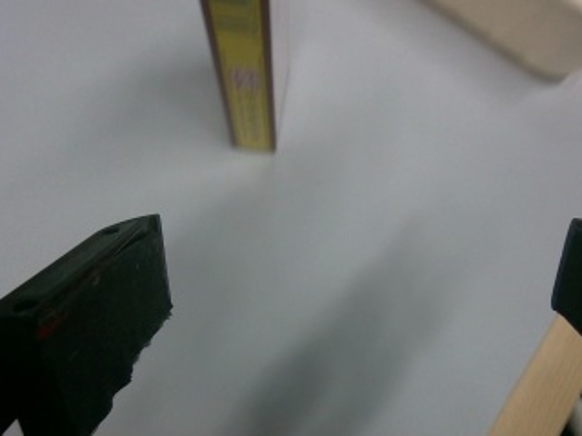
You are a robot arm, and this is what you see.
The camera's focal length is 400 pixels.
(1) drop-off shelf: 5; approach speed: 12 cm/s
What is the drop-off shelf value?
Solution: The drop-off shelf value is 5.
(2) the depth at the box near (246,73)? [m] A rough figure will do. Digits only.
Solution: 0.16
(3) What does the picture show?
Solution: A blurry view past two dark gripper fingers of a pale surface with a yellow and white box standing on it, a beige object at the top right and a light wooden piece at the bottom right.
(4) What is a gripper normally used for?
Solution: Grasping and holding objects.
